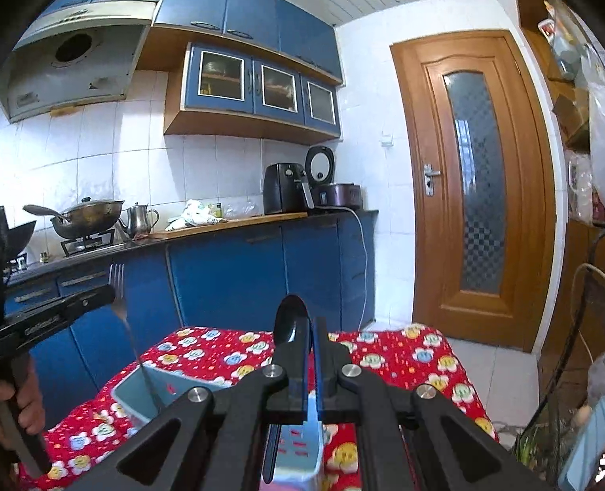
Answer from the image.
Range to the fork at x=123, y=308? approximately 0.182 m
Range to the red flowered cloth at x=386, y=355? approximately 0.354 m
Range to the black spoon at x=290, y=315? approximately 0.125 m
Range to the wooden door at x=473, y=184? approximately 1.046 m
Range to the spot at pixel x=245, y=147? approximately 1.396 m
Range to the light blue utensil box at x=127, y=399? approximately 0.153 m
